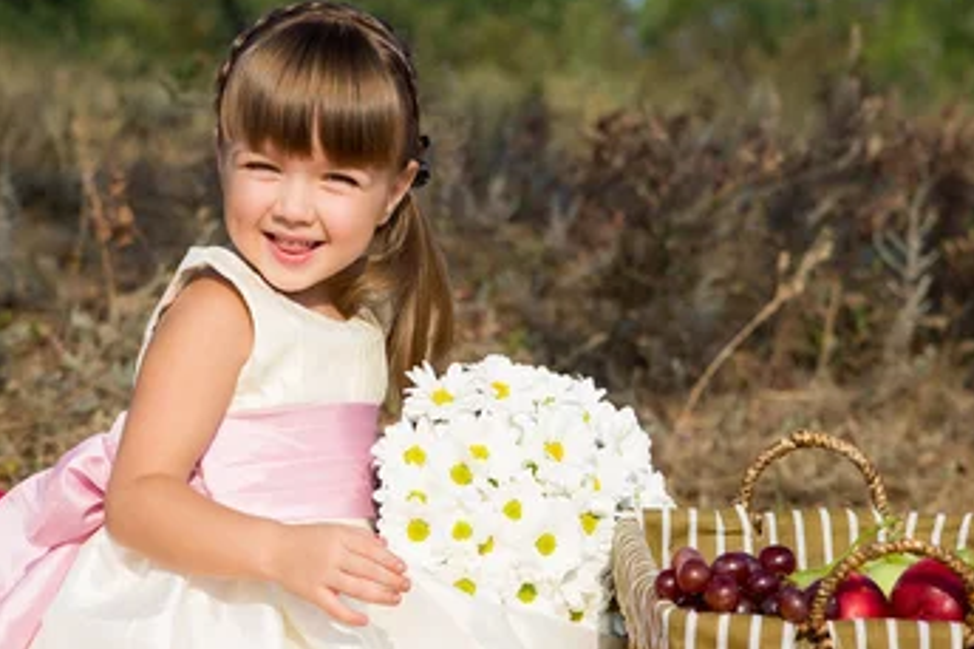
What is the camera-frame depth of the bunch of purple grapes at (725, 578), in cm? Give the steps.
Edges: (658, 573), (813, 590)
Real size across the view ≈ 24.0 cm
Size in the image = √((813 − 658)² + (590 − 573)²) = 156 px
Focal length ≈ 1710 px
Distance from the camera = focal length × real size ÷ size in the image = 1710 × 24.0 ÷ 156 = 263.1 cm
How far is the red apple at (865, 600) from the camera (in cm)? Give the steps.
Edges: (834, 603), (887, 601)
Real size across the view ≈ 8.0 cm
Size in the image = √((887 − 834)² + (603 − 601)²) = 53 px
Distance from the camera = focal length × real size ÷ size in the image = 1710 × 8.0 ÷ 53 = 258.1 cm
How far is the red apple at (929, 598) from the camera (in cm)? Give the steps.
Edges: (891, 598), (967, 604)
Real size across the view ≈ 11.3 cm
Size in the image = √((967 − 891)² + (604 − 598)²) = 76 px
Distance from the camera = focal length × real size ÷ size in the image = 1710 × 11.3 ÷ 76 = 254.2 cm
